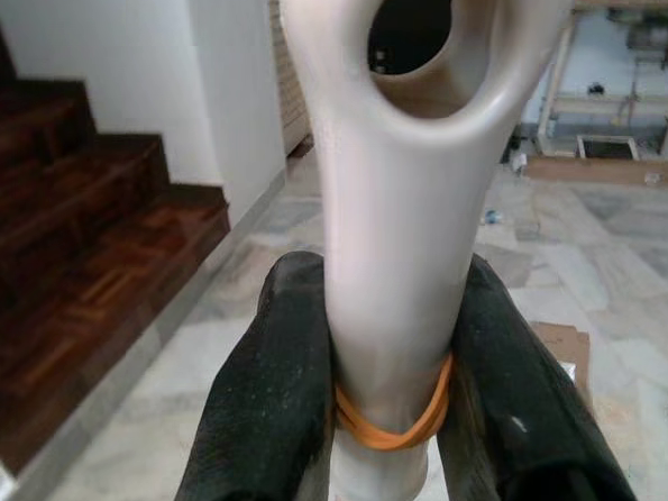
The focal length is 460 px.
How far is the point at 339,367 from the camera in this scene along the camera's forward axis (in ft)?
0.23

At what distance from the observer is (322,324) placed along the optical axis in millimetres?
69

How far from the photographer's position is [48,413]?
870 millimetres

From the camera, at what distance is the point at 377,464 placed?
0.09 m

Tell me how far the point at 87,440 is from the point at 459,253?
1.11 meters

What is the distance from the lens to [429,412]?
2.80 inches

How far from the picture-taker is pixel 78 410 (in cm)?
93.1

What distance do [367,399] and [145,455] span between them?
1.02 m

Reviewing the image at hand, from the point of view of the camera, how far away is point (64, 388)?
2.942ft

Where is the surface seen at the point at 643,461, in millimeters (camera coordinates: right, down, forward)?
(602, 409, 881)

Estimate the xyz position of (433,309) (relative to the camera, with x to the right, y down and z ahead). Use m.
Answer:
(0.014, 0.008, 0.064)

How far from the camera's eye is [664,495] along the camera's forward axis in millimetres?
832

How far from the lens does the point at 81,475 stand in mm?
912

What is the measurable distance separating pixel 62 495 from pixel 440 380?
1.06 meters

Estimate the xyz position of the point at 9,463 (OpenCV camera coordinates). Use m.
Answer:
(-0.559, 0.367, 0.812)
